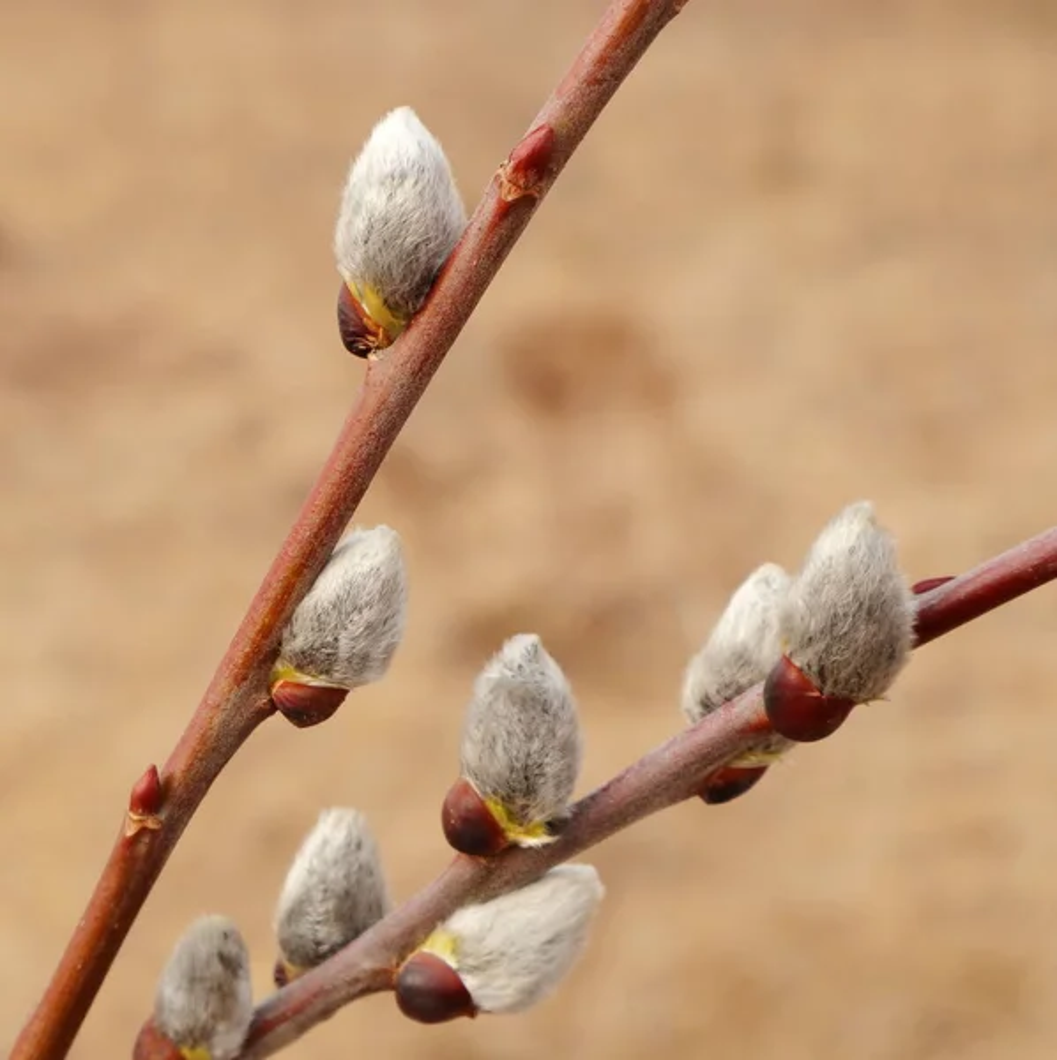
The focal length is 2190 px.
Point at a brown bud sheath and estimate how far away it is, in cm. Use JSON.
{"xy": [801, 705], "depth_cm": 15.1}
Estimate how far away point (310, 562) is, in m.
0.15
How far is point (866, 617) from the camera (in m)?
0.15
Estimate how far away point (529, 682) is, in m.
0.16
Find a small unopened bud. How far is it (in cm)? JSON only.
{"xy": [393, 230], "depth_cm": 15.3}
